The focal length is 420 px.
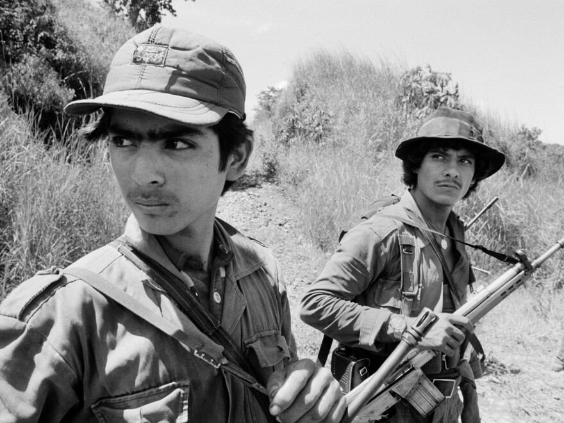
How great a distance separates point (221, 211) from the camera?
7508 millimetres

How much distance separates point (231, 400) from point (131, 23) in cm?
1826

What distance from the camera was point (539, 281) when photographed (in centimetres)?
645

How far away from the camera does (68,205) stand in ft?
12.6

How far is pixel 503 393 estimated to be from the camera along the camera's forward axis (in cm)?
398

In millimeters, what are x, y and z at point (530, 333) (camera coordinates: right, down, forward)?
(3055, 1498, 5105)

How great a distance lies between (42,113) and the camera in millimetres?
6426

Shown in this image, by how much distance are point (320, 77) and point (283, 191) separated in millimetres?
5284

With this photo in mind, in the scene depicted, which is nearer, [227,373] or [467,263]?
[227,373]

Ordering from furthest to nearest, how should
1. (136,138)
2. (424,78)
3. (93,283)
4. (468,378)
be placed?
1. (424,78)
2. (468,378)
3. (136,138)
4. (93,283)

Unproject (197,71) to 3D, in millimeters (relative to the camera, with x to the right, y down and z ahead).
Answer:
(-232, -386, 1146)

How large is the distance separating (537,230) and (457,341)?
6.28 m

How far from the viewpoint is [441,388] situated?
2.19m

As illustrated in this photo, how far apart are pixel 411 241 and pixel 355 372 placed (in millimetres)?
718

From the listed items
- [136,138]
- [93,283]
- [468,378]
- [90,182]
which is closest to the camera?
[93,283]

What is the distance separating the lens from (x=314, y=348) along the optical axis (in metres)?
4.31

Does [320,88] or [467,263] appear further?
[320,88]

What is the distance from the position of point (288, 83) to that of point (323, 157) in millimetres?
4996

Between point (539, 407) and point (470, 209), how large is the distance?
3.41 m

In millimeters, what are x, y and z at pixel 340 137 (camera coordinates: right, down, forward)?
(1267, -1599, 8992)

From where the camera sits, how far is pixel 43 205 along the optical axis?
356 cm

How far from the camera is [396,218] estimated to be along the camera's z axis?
2.21 meters

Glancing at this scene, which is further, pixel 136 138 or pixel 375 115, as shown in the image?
pixel 375 115
